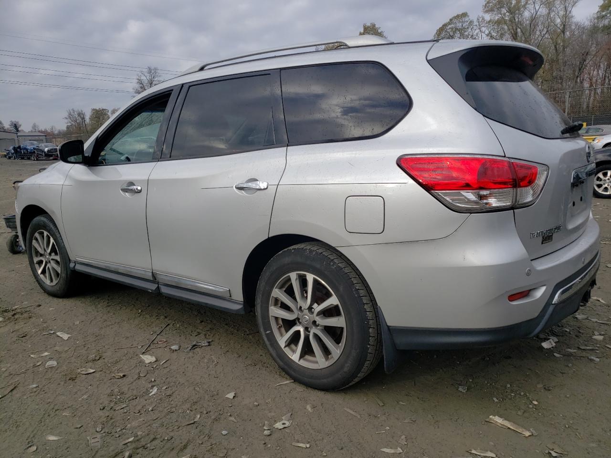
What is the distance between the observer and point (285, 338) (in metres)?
2.83

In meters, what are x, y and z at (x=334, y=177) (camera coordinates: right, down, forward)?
(0.15, -0.27, 2.46)

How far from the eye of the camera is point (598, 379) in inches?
109

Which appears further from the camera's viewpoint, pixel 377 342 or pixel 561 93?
pixel 561 93

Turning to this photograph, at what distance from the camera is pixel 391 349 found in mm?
2414

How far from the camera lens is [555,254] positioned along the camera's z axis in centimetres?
242

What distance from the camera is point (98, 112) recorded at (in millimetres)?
63500

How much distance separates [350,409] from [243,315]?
1674 mm

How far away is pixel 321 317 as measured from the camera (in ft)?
8.70

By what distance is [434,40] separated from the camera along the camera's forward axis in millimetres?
2682

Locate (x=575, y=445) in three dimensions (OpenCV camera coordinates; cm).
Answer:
(126, 101, 221)

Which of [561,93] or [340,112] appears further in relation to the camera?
[561,93]

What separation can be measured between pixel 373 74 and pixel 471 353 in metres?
1.93

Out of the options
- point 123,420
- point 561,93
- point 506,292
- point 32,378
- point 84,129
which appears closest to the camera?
point 506,292

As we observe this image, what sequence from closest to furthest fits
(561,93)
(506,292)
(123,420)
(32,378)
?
(506,292) < (123,420) < (32,378) < (561,93)

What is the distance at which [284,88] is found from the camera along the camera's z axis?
116 inches

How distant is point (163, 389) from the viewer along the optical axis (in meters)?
2.86

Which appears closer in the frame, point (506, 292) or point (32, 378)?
point (506, 292)

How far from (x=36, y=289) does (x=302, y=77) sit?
3828mm

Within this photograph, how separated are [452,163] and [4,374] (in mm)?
3091

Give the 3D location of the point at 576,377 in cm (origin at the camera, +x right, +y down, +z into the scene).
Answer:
(161, 88, 281)

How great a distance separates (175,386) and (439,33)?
47454 mm

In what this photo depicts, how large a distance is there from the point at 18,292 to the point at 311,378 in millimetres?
3679
